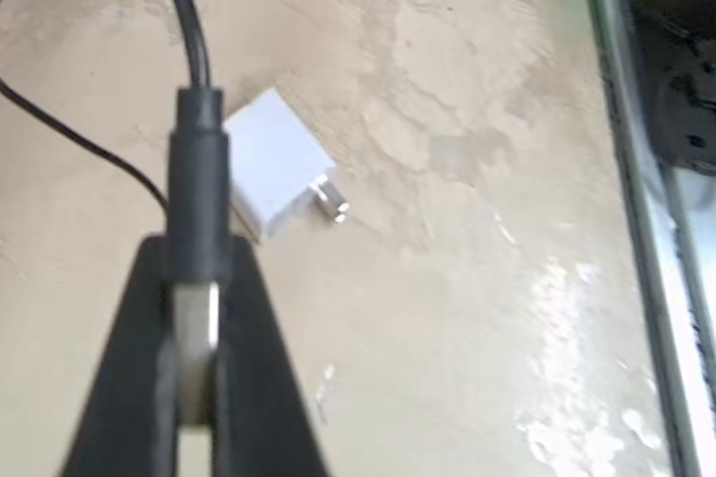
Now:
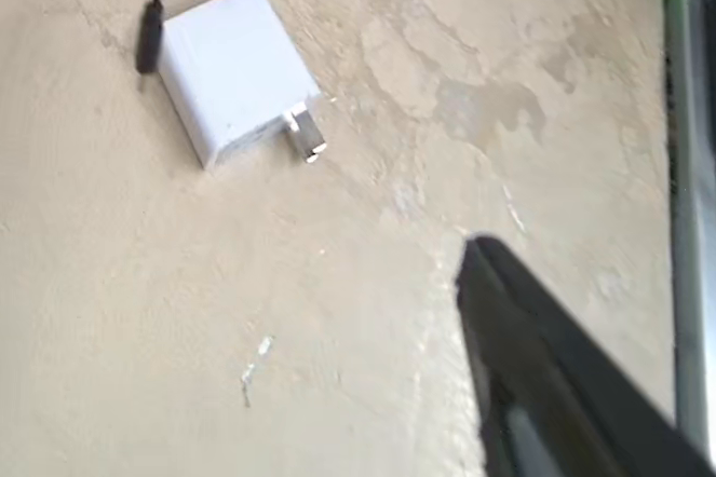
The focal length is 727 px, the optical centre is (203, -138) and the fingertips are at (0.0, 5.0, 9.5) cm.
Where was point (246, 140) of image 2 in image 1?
[286, 213]
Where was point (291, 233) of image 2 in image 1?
[333, 280]
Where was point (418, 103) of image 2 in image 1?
[415, 158]
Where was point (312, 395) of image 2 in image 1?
[372, 403]
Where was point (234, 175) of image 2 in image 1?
[283, 243]
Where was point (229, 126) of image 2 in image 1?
[271, 204]
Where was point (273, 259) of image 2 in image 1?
[324, 303]
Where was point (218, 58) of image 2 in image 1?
[253, 153]
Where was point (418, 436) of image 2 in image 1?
[459, 418]
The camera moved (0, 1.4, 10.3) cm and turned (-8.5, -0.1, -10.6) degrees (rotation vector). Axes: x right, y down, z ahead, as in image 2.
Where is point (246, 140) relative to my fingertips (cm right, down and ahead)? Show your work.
Match in image 1: (286, 213)
Lens distortion: small, but non-square pixels can throw off triangulation
Depth by eye ≈ 27.9 cm
Right of the camera ≈ 1.7 cm
Down from the camera ≈ 10.0 cm
From the fingertips = (right, down, depth) - fingertips = (1.7, 10.0, 27.9) - (0.0, 5.0, 9.5) = (1.7, 5.0, 18.4) cm
Is that point where the fingertips would close? no
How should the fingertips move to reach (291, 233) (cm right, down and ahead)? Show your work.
Match in image 1: (333, 280)
Lens distortion: small, but non-square pixels can throw off triangulation
Depth by eye ≈ 27.5 cm
Right of the camera ≈ 3.3 cm
Down from the camera ≈ 13.2 cm
From the fingertips = (right, down, depth) - fingertips = (3.3, 13.2, 27.5) - (0.0, 5.0, 9.5) = (3.3, 8.2, 18.0) cm
Is that point where the fingertips would close? no
